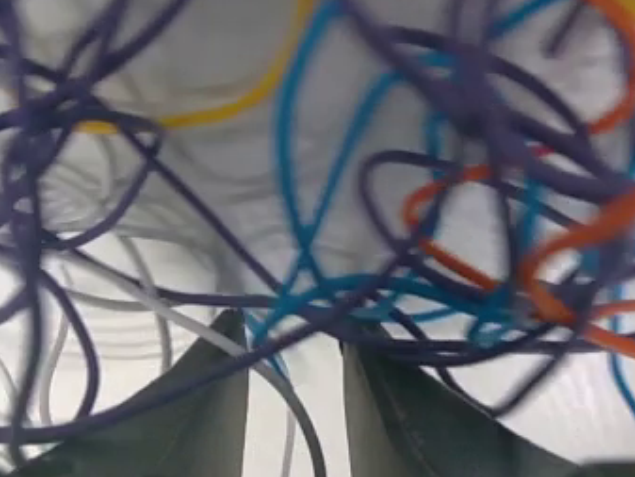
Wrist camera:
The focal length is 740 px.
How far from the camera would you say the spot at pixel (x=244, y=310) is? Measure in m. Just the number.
0.149

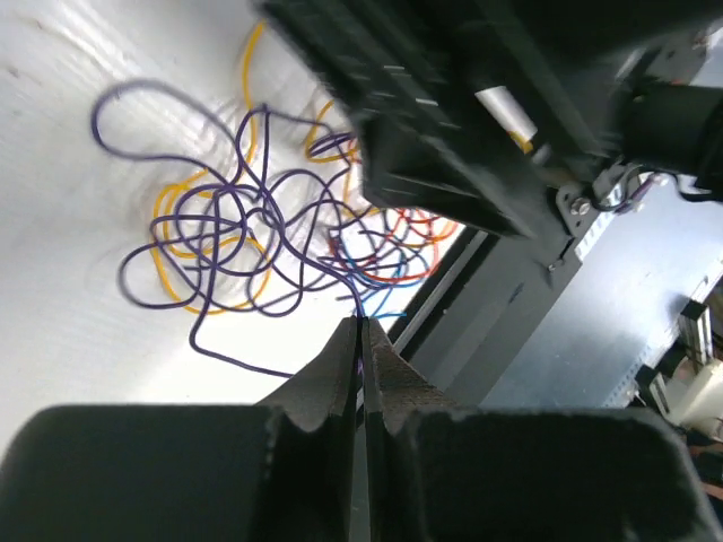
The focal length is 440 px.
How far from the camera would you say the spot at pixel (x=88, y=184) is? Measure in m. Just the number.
0.165

